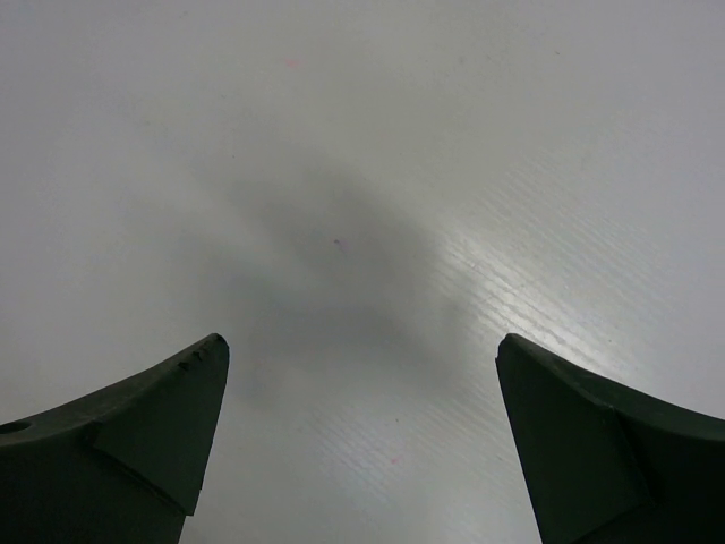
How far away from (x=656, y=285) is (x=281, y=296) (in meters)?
0.21

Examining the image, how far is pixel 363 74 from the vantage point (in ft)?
0.82

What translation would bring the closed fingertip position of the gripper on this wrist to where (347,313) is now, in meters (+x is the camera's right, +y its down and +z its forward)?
(-0.010, -0.001, 0.107)

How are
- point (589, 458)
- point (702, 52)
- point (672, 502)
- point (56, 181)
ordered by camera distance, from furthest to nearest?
1. point (56, 181)
2. point (702, 52)
3. point (589, 458)
4. point (672, 502)

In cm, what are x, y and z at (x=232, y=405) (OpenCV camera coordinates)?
(-8.0, 7.7, 26.4)

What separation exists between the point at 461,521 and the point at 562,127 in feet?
0.75

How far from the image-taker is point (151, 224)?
0.875ft

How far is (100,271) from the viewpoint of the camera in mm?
271

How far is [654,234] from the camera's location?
23.8cm

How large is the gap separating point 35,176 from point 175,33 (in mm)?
124

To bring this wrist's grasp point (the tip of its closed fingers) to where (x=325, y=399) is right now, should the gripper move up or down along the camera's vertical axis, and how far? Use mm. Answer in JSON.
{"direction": "down", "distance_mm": 49}

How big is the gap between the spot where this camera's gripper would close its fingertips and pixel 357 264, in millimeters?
110

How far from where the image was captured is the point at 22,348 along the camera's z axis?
277 mm

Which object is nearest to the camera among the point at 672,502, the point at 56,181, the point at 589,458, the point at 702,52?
the point at 672,502

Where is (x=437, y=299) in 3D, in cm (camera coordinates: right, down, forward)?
(3.9, 1.4, 25.1)

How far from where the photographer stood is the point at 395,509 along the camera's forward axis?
256 millimetres

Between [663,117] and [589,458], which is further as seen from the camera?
[663,117]

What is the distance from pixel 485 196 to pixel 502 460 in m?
0.15

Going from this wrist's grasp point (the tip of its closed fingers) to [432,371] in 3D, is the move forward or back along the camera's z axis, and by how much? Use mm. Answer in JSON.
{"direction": "forward", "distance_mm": 103}

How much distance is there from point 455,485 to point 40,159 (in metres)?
0.32

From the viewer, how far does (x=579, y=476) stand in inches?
3.63

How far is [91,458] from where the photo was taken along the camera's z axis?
0.245 feet

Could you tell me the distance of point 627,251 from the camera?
240mm

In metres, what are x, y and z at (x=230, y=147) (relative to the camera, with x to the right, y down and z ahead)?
(-0.081, -0.074, 0.260)

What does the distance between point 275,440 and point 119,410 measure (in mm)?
193

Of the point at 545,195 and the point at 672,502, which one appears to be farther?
the point at 545,195
